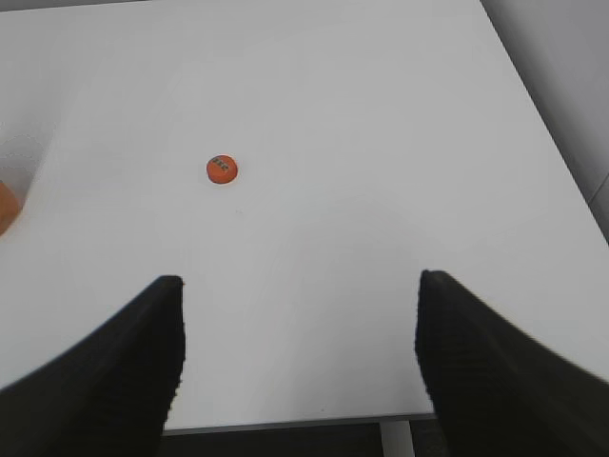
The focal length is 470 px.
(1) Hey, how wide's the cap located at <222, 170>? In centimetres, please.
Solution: 3.0 centimeters wide.
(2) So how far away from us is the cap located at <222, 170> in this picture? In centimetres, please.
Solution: 46.2 centimeters, roughly.
